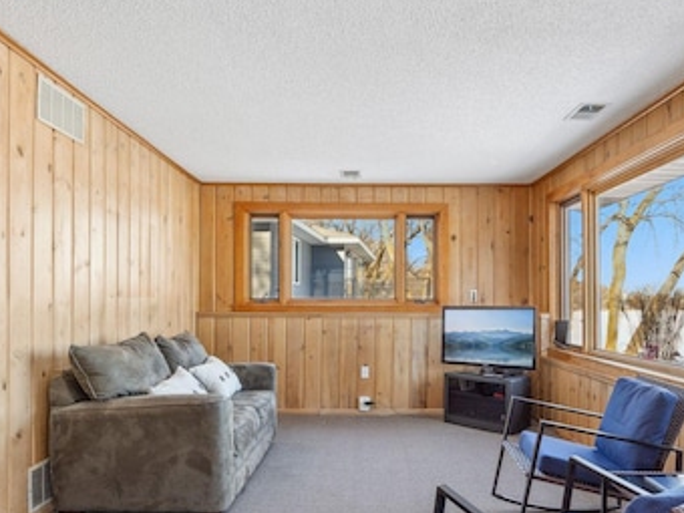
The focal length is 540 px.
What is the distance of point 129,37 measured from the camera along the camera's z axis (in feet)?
8.97

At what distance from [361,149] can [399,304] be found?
6.12 ft

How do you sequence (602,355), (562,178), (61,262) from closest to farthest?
(61,262), (602,355), (562,178)

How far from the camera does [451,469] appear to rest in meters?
3.63

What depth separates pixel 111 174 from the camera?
3976 mm

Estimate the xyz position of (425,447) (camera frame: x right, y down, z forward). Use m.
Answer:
(0.68, 1.55, 4.17)

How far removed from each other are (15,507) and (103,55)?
2.34 m

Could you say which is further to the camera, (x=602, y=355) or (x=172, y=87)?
(x=602, y=355)

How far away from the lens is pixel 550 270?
16.7 feet

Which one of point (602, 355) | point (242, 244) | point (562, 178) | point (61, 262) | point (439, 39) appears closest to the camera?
point (439, 39)

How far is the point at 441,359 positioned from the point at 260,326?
1.89 m

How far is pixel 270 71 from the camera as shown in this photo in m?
3.04

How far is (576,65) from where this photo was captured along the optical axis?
9.29ft

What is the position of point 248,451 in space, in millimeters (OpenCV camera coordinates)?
(-578, 1241, 3354)

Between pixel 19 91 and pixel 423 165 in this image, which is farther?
pixel 423 165

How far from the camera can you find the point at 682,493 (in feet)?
3.58

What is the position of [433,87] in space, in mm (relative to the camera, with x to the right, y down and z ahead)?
(541, -956, 3185)

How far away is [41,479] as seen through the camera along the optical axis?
296cm

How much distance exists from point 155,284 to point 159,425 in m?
2.00

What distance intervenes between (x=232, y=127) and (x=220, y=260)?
6.92ft

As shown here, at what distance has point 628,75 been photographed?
9.61 feet

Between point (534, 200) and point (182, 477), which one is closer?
point (182, 477)

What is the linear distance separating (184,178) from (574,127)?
11.7 feet
